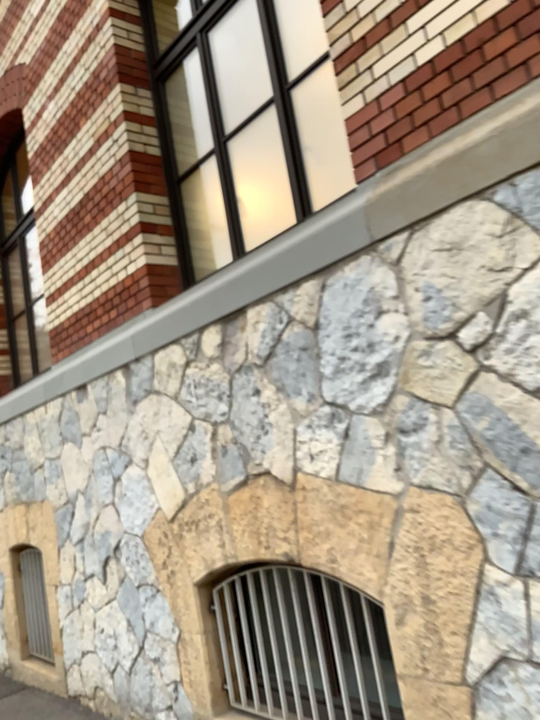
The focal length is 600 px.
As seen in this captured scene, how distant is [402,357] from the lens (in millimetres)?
2213

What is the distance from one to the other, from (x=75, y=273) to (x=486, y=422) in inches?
140

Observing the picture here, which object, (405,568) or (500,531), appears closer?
(500,531)

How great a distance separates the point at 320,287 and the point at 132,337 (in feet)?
5.37

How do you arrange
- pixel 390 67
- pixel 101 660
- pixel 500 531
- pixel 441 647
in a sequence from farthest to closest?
1. pixel 101 660
2. pixel 390 67
3. pixel 441 647
4. pixel 500 531

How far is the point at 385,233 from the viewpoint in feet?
7.41

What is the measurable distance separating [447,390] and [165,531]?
2.05m

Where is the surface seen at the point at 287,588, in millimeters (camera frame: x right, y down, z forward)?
(86, 1114, 2855)

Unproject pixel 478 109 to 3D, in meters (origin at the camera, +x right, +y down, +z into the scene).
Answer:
(0.72, -0.83, 2.07)

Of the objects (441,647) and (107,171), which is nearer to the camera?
(441,647)

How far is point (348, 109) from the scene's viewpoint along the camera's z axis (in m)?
2.50

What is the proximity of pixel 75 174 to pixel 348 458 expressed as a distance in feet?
11.0

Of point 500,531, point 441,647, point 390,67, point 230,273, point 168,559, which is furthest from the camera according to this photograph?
point 168,559

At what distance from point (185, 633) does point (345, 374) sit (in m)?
1.87

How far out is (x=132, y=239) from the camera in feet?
13.3

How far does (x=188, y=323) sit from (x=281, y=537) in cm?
124

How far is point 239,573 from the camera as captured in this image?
309cm

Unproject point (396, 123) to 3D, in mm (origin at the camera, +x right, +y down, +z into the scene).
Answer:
(492, -880, 2326)

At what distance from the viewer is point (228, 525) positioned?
10.00 feet

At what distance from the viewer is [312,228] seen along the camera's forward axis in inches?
103

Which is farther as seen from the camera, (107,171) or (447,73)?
(107,171)

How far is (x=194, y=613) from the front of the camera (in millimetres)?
3279

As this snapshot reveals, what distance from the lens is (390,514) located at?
89.0 inches
